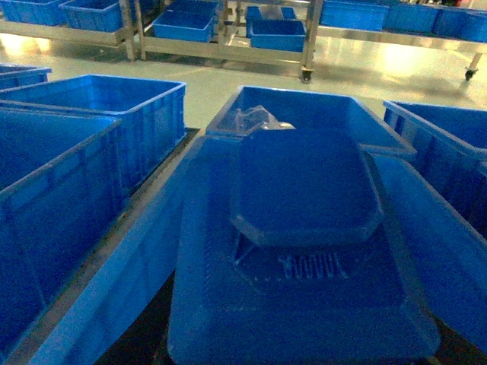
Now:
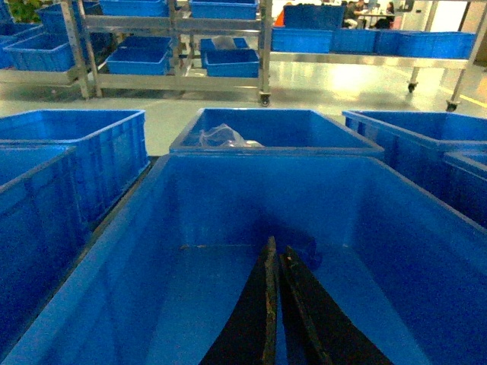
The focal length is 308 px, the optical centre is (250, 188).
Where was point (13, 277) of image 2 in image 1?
[65, 234]
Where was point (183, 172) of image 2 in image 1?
[217, 155]
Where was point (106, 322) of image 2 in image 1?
[140, 287]
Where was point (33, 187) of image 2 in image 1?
[85, 155]
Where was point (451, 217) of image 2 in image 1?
[465, 234]
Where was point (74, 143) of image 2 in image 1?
[120, 115]
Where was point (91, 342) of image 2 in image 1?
[129, 303]
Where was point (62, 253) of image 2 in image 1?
[104, 216]
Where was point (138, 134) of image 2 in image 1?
[178, 107]
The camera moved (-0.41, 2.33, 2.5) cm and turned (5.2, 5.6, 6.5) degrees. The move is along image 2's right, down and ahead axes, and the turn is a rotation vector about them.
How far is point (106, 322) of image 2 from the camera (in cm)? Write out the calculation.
Same point in image 1: (140, 287)
Lens distortion: small
Without the rotation = (140, 287) rotated by (-5.2, -5.6, -6.5) degrees = (115, 338)
Parallax in y = 338 - 322 = 16 px
Pixels from centre = 338 - 188 = 150 px
Depth = (focal length * move down - pixels from centre * move ahead) / parallax = (308 * 2.33 - 150 * 2.5) / 16 = (717.64 - 375) / 16 = 342.64 / 16 = 21.4 cm
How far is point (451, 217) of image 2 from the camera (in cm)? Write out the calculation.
Same point in image 1: (465, 234)
Lens distortion: small
Without the rotation = (465, 234) rotated by (-5.2, -5.6, -6.5) degrees = (431, 237)
Parallax in x = 431 - 451 = -20 px
Pixels from centre = 431 - 250 = 181 px
Depth = (focal length * move right - pixels from centre * move ahead) / parallax = (308 * (-0.41) - 181 * 2.5) / (-20) = (-126.28 - 452.5) / (-20) = -578.78 / (-20) = 28.9 cm
